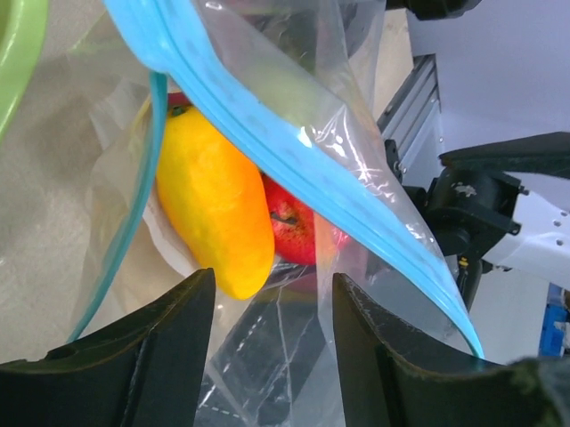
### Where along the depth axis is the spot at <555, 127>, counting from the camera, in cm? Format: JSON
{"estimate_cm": 55.8}

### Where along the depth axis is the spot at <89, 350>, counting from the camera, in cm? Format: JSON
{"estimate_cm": 7.4}

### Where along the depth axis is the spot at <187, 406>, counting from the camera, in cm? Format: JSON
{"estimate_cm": 10.7}

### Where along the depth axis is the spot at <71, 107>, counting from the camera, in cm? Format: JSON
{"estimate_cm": 18.7}

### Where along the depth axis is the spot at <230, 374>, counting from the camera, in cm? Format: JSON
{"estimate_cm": 29.8}

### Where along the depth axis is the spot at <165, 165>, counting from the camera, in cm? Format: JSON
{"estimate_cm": 19.1}

